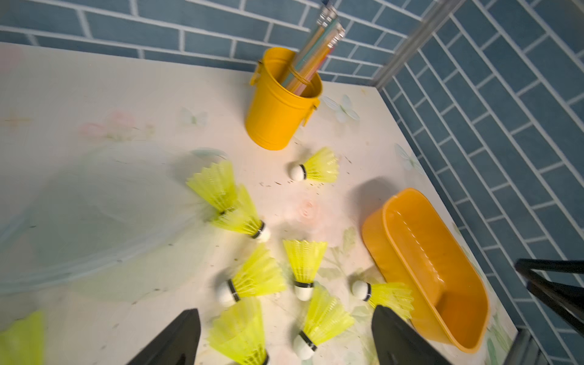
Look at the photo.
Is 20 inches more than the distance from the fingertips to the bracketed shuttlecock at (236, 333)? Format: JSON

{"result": true}

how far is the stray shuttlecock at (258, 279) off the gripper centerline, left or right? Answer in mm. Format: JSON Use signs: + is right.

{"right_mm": -32}

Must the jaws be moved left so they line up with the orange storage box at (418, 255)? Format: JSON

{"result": false}

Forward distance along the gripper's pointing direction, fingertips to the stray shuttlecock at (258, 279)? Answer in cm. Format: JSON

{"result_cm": 11.1}

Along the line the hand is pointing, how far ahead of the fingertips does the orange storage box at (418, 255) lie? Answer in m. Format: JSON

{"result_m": 0.271}

